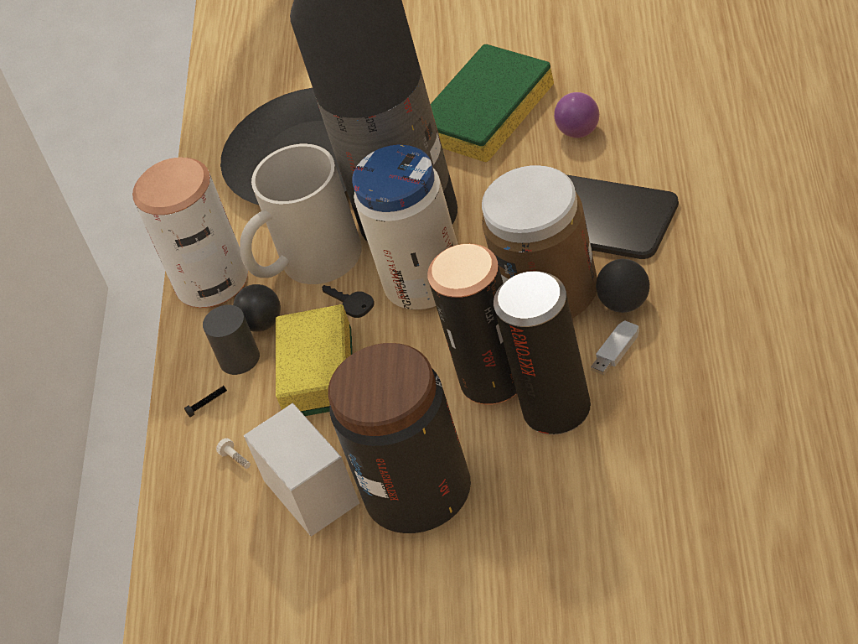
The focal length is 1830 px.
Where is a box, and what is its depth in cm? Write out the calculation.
Pixel: (302, 469)
Edge pixels: (268, 419), (336, 518)
Apparent size = sqrt((336 - 268)**2 + (518 - 419)**2) = 120 px
Physical size ~ 9.1 cm
Depth = focal length * physical size / apparent size = 1830 * 9.1 / 120 = 138.8 cm
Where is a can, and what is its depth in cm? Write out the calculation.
Pixel: (543, 352)
Edge pixels: (508, 361), (577, 344)
Apparent size = sqrt((577 - 508)**2 + (361 - 344)**2) = 71 px
Physical size ~ 5.2 cm
Depth = focal length * physical size / apparent size = 1830 * 5.2 / 71 = 134.0 cm
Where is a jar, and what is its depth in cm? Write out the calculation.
Pixel: (403, 220)
Edge pixels: (384, 147), (432, 306)
Apparent size = sqrt((432 - 384)**2 + (306 - 147)**2) = 166 px
Physical size ~ 14.0 cm
Depth = focal length * physical size / apparent size = 1830 * 14.0 / 166 = 154.3 cm
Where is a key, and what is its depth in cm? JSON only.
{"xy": [352, 302], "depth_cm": 153.1}
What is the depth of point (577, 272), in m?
1.438
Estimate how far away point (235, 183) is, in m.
1.647
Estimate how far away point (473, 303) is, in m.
1.341
